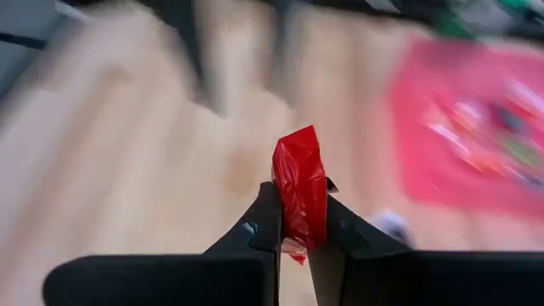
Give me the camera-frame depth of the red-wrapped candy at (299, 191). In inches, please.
3.5 inches
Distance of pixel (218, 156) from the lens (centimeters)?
28.4 centimeters
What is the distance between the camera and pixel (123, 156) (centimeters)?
27.3 centimeters
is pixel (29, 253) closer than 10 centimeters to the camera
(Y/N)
N
